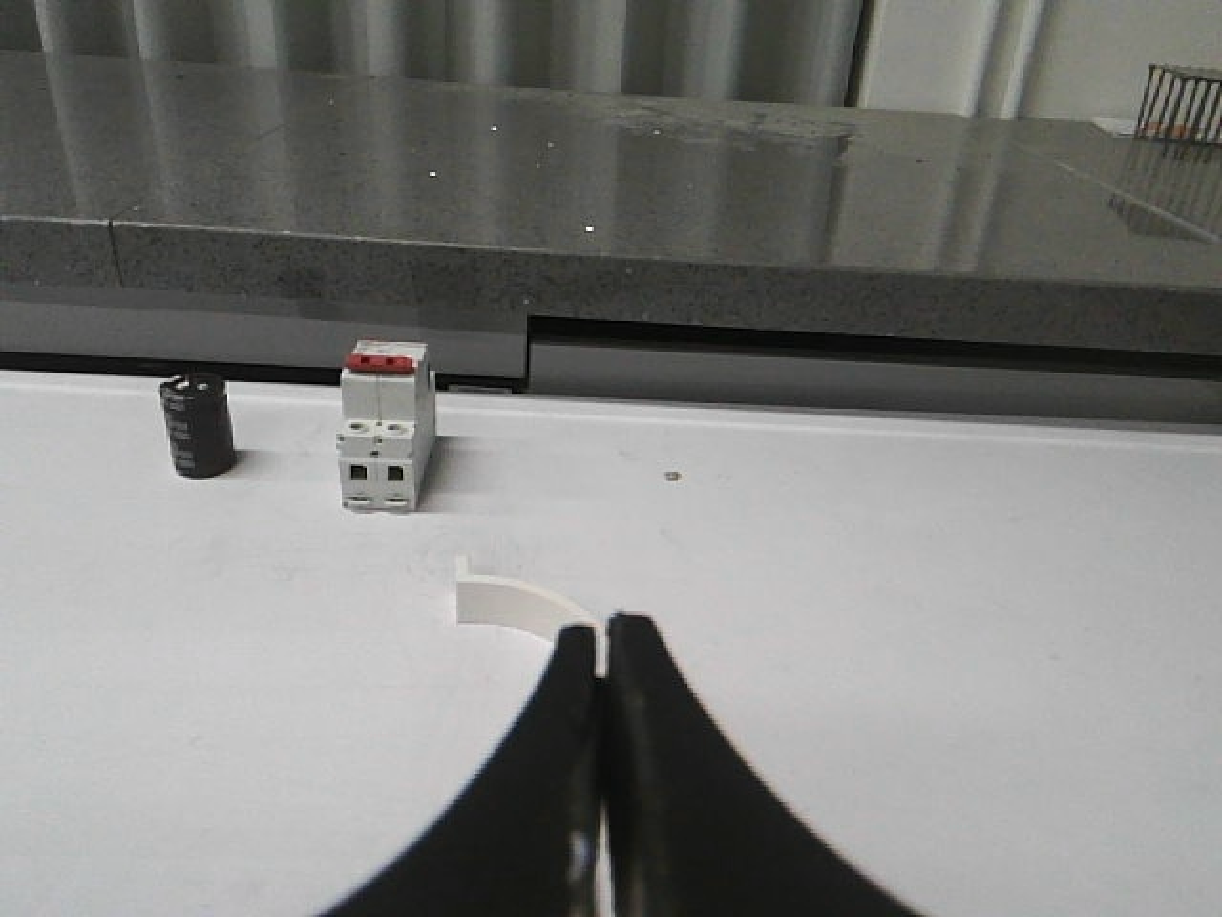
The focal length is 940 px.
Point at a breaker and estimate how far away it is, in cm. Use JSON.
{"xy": [384, 440], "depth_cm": 44.6}
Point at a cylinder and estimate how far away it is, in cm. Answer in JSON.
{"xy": [193, 400], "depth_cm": 46.2}
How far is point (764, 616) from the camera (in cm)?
41.5
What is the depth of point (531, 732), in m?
0.09
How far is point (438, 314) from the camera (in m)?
0.56
